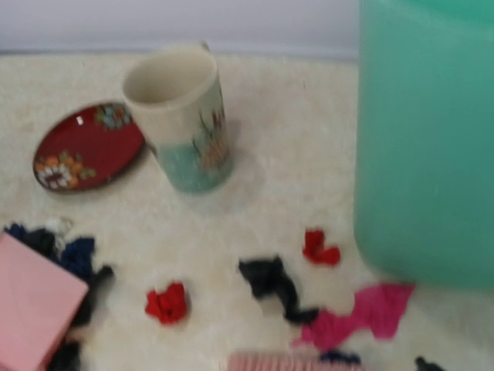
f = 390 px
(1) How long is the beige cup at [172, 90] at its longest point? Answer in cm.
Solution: Approximately 15 centimetres.
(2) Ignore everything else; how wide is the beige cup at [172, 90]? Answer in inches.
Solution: I'd estimate 3 inches.
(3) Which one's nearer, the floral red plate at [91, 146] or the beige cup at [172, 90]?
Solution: The closer one is the beige cup.
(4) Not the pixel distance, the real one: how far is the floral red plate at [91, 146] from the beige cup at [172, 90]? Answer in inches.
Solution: That's roughly 7 inches.
